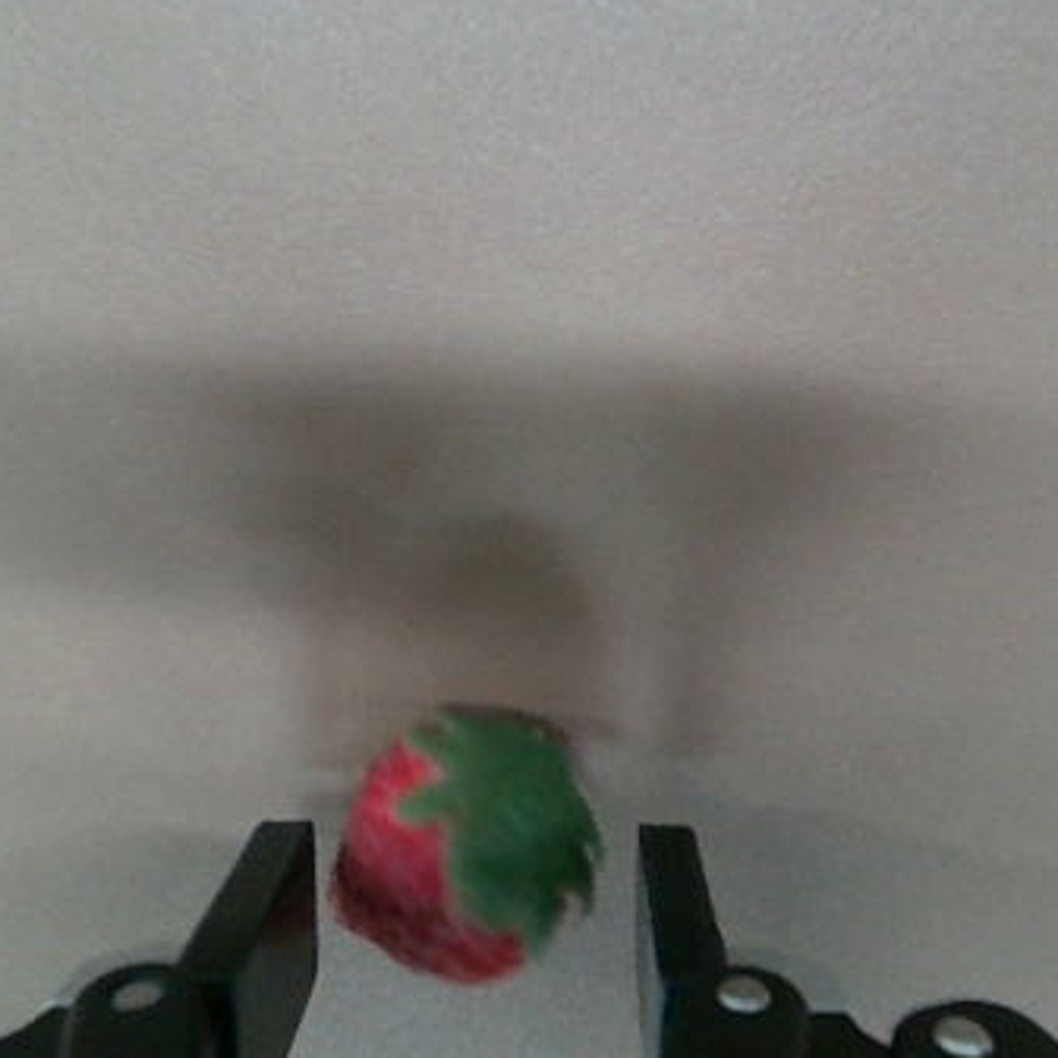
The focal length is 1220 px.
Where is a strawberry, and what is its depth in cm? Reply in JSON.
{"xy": [470, 845], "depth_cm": 13.8}
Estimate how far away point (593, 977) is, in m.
0.170
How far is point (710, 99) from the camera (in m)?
0.141
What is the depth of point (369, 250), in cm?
14.4
